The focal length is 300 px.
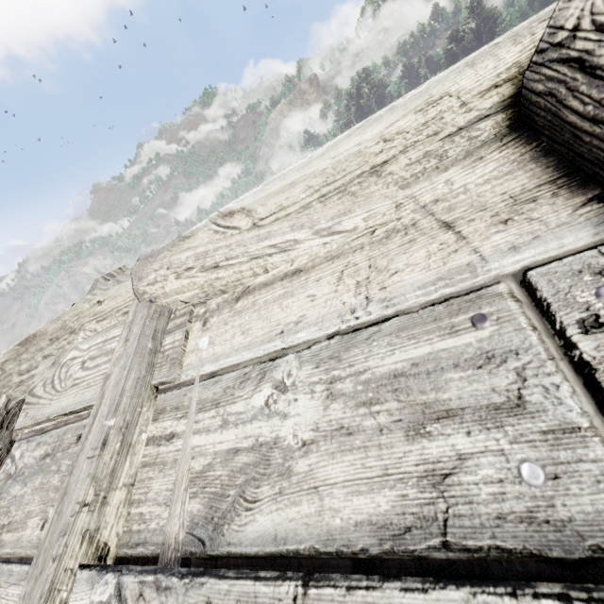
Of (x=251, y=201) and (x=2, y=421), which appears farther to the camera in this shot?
(x=2, y=421)

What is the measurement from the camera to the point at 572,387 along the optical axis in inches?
23.0

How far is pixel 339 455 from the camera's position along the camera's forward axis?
76 centimetres

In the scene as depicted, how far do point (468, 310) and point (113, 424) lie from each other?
1346 mm

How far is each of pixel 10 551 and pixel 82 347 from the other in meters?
1.06

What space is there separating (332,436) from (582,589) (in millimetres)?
493

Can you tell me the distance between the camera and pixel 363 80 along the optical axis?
2461 inches

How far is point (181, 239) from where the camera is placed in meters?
1.51

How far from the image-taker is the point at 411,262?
95cm

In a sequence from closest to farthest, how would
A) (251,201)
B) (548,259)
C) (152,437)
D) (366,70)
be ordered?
1. (548,259)
2. (152,437)
3. (251,201)
4. (366,70)

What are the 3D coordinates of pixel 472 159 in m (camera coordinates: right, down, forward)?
(0.58, -0.49, 1.03)

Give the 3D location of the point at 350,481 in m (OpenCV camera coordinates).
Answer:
(0.11, 0.42, 0.71)

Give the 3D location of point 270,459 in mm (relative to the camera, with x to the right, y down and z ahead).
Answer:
(-90, 447, 858)

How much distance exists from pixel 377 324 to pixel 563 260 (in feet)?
1.52

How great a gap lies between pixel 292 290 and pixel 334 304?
0.75 feet

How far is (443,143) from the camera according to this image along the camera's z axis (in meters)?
1.09

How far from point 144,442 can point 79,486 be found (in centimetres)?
23

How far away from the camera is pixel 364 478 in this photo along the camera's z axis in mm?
700

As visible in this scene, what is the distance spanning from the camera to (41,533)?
49.4 inches

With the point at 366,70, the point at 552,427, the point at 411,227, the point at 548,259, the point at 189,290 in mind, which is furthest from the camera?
the point at 366,70

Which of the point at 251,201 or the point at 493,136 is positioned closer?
the point at 493,136

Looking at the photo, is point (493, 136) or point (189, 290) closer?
point (493, 136)

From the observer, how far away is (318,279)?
3.74ft
